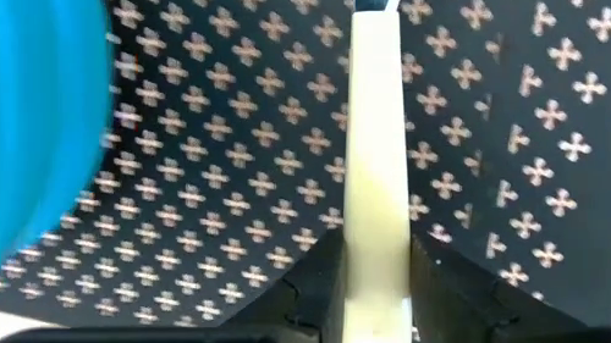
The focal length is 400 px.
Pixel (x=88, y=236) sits 150 millimetres from the camera.
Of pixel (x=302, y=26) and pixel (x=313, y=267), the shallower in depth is pixel (x=313, y=267).
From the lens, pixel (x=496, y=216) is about 112 millimetres away.
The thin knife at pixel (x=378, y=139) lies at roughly 103 millimetres from the camera.
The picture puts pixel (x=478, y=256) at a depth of 115 millimetres.
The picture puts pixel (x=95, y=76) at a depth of 117 millimetres.
